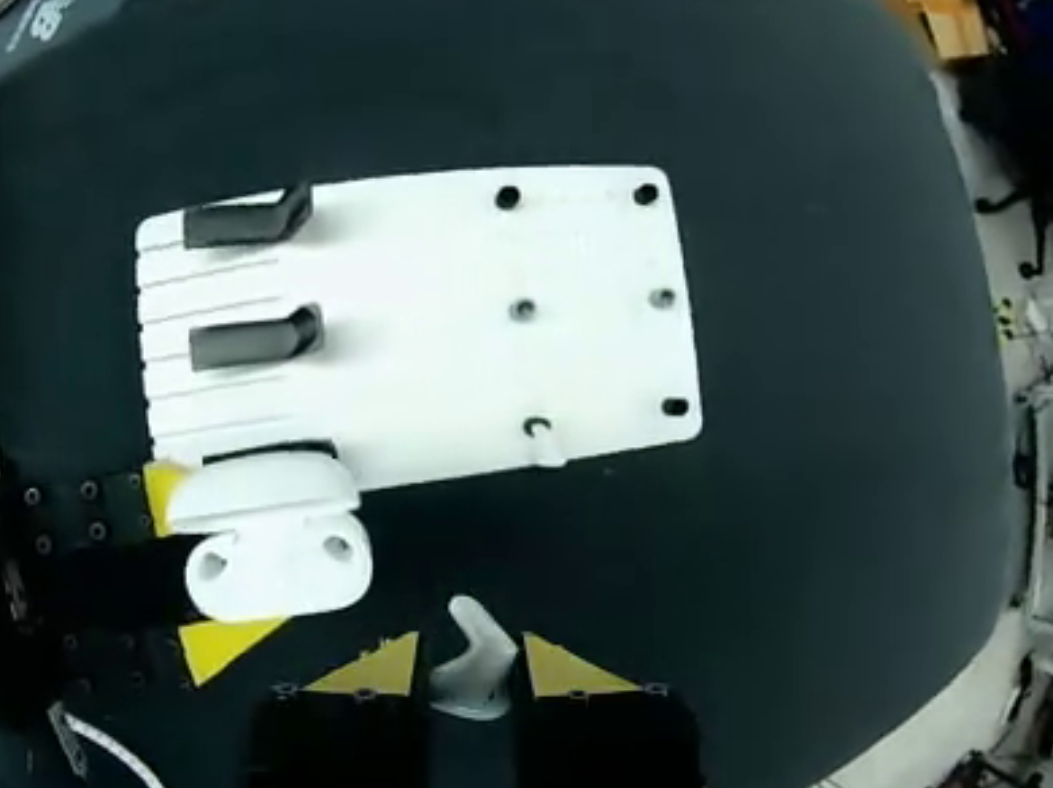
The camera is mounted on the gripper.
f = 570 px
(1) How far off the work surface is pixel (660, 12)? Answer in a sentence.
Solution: Its height is 0 millimetres.
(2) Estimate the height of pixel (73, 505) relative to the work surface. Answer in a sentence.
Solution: Its height is 149 millimetres.
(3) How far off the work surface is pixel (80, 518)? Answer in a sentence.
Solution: Its height is 149 millimetres.
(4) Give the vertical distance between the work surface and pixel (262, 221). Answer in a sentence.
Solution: It's 25 millimetres up.
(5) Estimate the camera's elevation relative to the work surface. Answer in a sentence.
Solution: It's 294 millimetres up.
